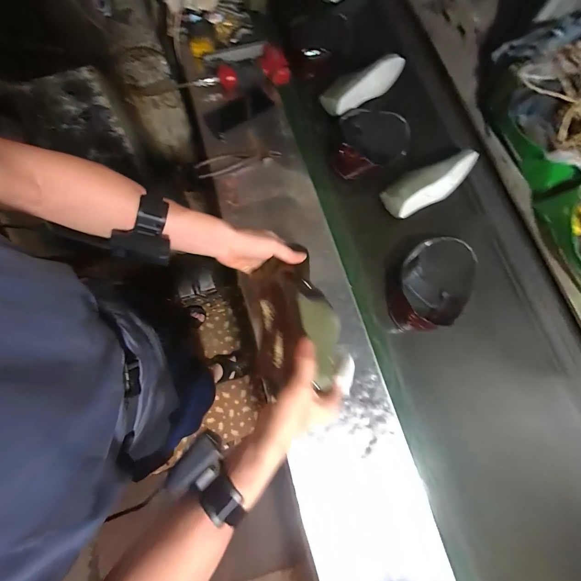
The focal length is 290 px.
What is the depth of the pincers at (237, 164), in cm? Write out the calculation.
Edge pixels: (195, 171), (280, 152)
True span ≈ 20.5 cm
Apparent span = √((280 - 195)² + (171 - 152)²) = 87 px
Distance from the camera = focal length × true span / apparent span = 290 × 20.5 / 87 = 68.3 cm
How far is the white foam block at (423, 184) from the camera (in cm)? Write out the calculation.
Edge pixels: (382, 203), (479, 156)
True span ≈ 25.9 cm
Apparent span = √((479 - 382)² + (203 - 156)²) = 108 px
Distance from the camera = focal length × true span / apparent span = 290 × 25.9 / 108 = 69.5 cm
